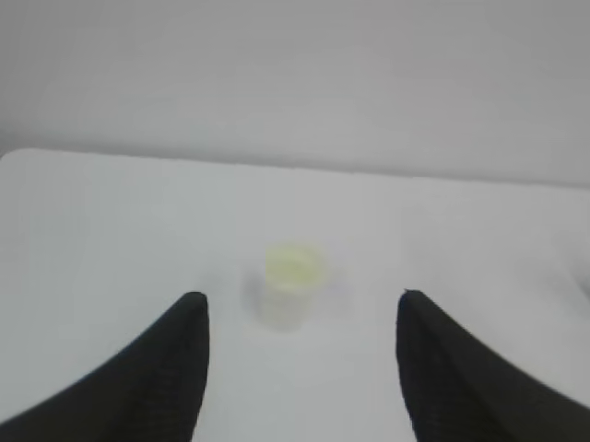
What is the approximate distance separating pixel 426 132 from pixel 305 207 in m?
0.236

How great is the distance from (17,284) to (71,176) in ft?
0.701

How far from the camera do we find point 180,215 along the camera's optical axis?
0.634 m

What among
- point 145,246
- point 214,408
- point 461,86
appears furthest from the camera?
point 461,86

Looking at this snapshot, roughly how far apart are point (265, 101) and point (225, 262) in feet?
0.848

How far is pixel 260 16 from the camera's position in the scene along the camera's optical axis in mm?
602

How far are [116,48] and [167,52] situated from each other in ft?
0.220

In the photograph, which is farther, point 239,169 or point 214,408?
point 239,169

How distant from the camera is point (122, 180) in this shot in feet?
2.224

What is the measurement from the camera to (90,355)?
450mm

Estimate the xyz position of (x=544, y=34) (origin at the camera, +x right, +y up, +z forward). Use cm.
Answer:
(33.7, 23.2, 61.9)

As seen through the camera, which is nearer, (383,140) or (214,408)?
(214,408)

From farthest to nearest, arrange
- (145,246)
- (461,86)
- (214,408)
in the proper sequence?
(461,86)
(145,246)
(214,408)

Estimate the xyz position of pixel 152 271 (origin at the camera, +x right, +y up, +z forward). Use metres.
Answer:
(-0.172, -0.079, 0.547)

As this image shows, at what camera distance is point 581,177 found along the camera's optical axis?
2.677 feet

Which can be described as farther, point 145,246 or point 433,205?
point 433,205

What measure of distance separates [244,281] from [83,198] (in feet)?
0.880

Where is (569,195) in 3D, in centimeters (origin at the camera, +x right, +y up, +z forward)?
(49.4, 1.8, 82.5)

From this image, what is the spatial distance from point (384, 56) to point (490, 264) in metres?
0.329

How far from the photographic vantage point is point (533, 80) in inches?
26.32

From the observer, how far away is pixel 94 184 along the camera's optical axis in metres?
0.663

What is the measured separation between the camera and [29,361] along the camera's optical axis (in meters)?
0.436

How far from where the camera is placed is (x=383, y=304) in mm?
555
